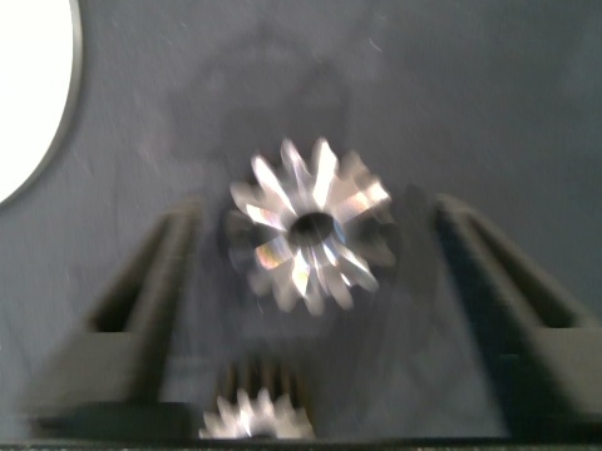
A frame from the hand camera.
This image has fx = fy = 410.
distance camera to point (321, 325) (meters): 0.16
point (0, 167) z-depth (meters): 0.13
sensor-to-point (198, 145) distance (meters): 0.14
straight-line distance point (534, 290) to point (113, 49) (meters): 0.14
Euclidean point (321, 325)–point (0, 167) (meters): 0.13
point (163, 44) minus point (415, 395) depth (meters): -0.05
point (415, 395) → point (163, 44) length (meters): 0.17
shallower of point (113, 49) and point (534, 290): point (534, 290)
